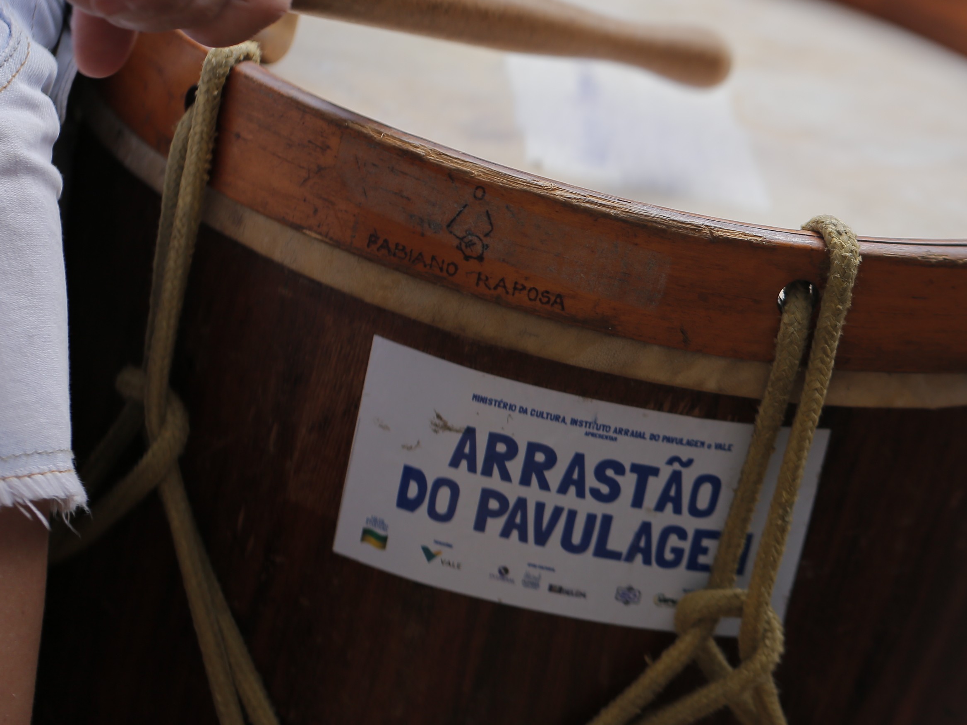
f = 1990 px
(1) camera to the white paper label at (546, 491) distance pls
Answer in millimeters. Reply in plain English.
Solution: Relative to the camera, the white paper label at (546, 491) sits at a depth of 742 millimeters.
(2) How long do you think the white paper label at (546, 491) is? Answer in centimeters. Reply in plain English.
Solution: The overall length of the white paper label at (546, 491) works out to 17.0 centimeters.
